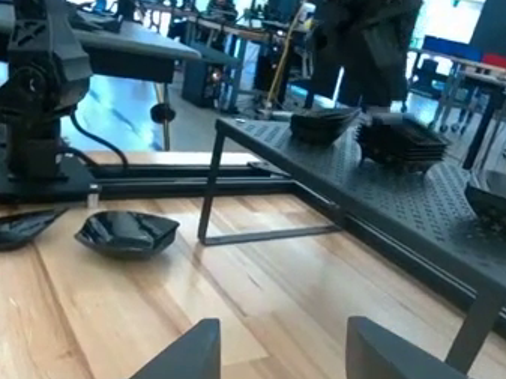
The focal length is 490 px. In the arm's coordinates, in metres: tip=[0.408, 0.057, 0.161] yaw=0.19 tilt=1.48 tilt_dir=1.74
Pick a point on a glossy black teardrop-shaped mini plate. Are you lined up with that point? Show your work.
Glossy black teardrop-shaped mini plate: at (8, 230)
Spot straight below the gripper: below the image
Gap right in the image ≈ -0.209 m
Gap up in the image ≈ 0.332 m
Image right, in the arm's axes = (cos(yaw), sin(yaw)) = (cos(0.19), sin(0.19)) = (0.982, 0.189)
Image up, in the arm's axes = (-sin(yaw), cos(yaw)) = (-0.189, 0.982)
Move = gap right · image right + gap up · image up = -0.209 · (0.982, 0.189) + 0.332 · (-0.189, 0.982) = (-0.268, 0.287) m
New position = tip + move = (0.408, 0.057) + (-0.268, 0.287) = (0.140, 0.344) m
Distance to move = √((-0.268)² + 0.287²) = 0.393 m
Lined up (within 0.02 m)? 0.393 ≥ 0.02, so no
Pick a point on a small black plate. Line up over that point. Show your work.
Small black plate: at (128, 235)
Spot straight below the gripper: below the image
Gap right in the image ≈ -0.098 m
Gap up in the image ≈ 0.344 m
Image right, in the arm's axes = (cos(yaw), sin(yaw)) = (cos(0.19), sin(0.19)) = (0.982, 0.189)
Image up, in the arm's axes = (-sin(yaw), cos(yaw)) = (-0.189, 0.982)
Move = gap right · image right + gap up · image up = -0.098 · (0.982, 0.189) + 0.344 · (-0.189, 0.982) = (-0.161, 0.319) m
New position = tip + move = (0.408, 0.057) + (-0.161, 0.319) = (0.247, 0.376) m
Distance to move = √((-0.161)² + 0.319²) = 0.357 m
Lined up before moving (within 0.02 m)? 0.357 ≥ 0.02, so no
